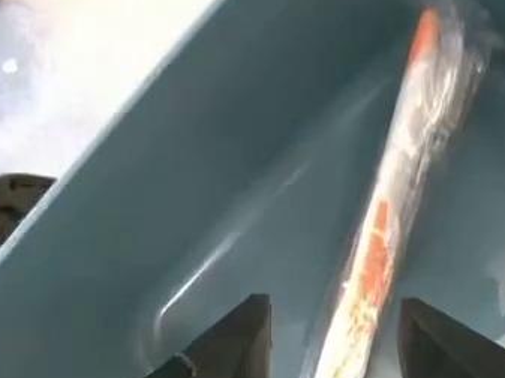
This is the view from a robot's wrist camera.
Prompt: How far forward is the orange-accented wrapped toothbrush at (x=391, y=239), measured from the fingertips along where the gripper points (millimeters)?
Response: 49 mm

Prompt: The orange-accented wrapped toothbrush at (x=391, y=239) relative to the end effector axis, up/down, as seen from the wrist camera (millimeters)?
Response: Up by 4 mm

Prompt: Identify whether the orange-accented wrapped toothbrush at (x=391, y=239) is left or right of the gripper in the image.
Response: Right

